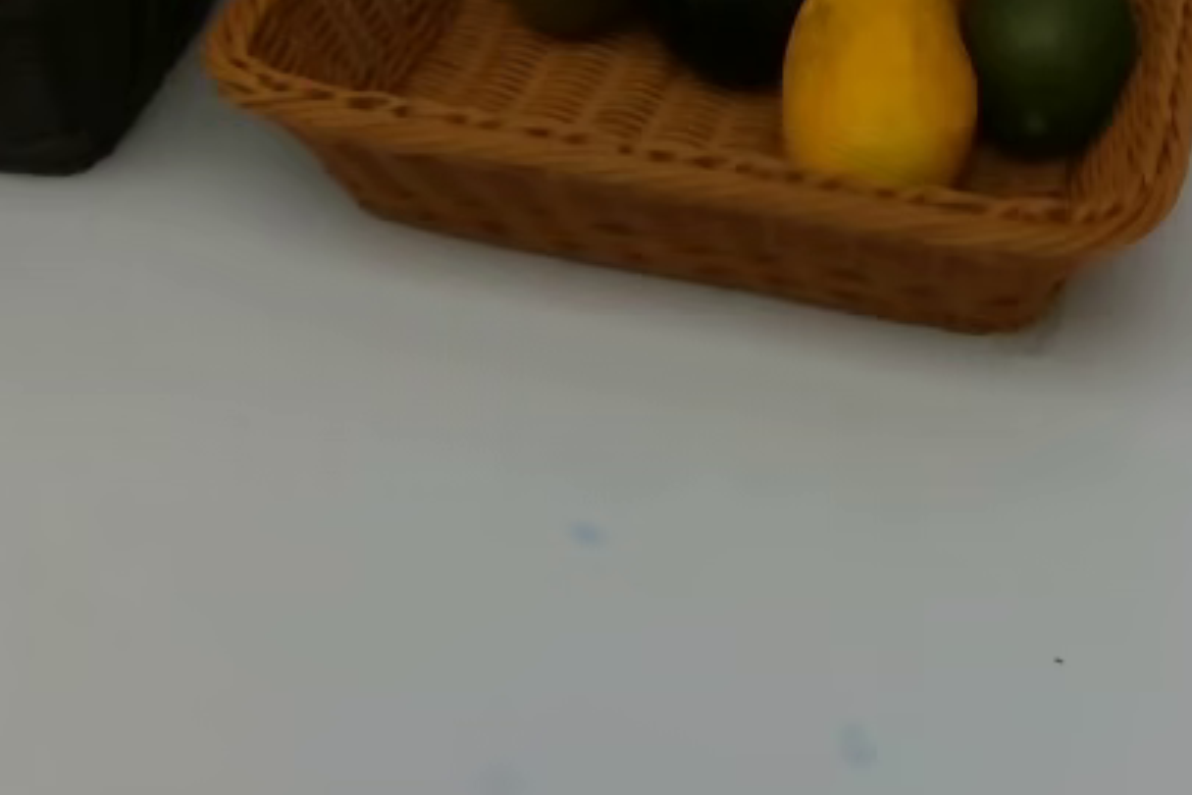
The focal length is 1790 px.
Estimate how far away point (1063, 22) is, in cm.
57.8
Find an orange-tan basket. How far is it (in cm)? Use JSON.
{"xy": [372, 42], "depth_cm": 62.3}
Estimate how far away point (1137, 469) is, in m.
0.54
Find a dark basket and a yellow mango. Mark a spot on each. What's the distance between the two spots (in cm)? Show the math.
Dark basket: at (19, 45), depth ≈ 56.4 cm
Yellow mango: at (875, 75), depth ≈ 55.7 cm
Difference in the image plane ≈ 26.7 cm
Depth difference = 56.4 - 55.7 = 0.7 cm
Total distance = √(difference in the image plane² + depth difference²) = √(26.7² + 0.7²) = 26.7 cm
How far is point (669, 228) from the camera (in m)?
0.56
